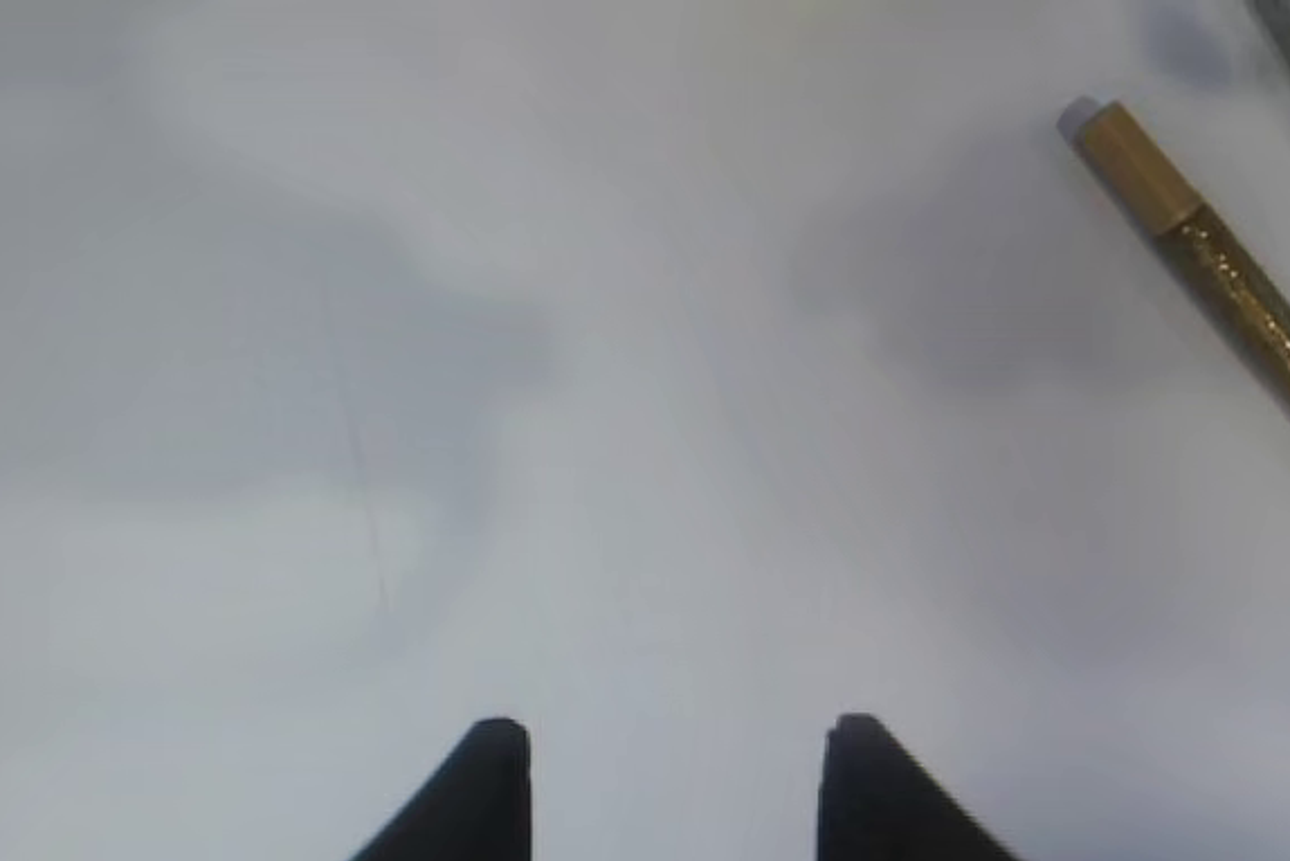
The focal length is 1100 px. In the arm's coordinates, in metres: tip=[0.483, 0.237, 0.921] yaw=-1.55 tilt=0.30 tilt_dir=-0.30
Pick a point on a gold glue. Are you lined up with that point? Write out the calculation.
Gold glue: at (1228, 295)
Going straight down, the gripper lands at: (608, 584)
Error right in the picture: about 0.143 m
Error up in the picture: about 0.069 m
Picture right, in the arm's axes = (cos(yaw), sin(yaw)) = (cos(-1.55), sin(-1.55)) = (0.021, -1.000)
Picture up, in the arm's axes = (-sin(yaw), cos(yaw)) = (1.000, 0.021)
Move = error right * picture right + error up * picture up = 0.143 * (0.021, -1.000) + 0.069 * (1.000, 0.021) = (0.072, -0.142) m
New position = tip + move = (0.483, 0.237) + (0.072, -0.142) = (0.555, 0.095) m
Distance to move = sqrt(0.072^2 + (-0.142)^2) = 0.159 m
Lined up (within 0.02 m)? 0.159 >= 0.02, so no
